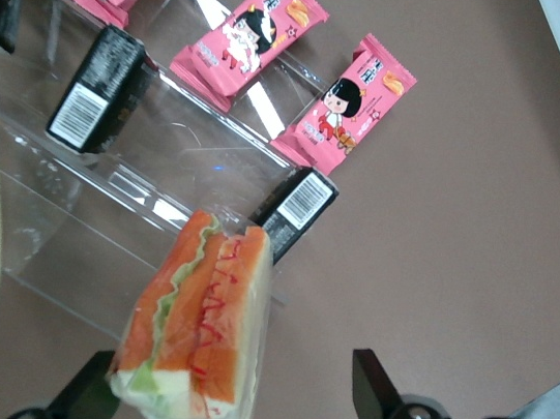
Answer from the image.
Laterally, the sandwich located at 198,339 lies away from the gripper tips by 1.6cm left.
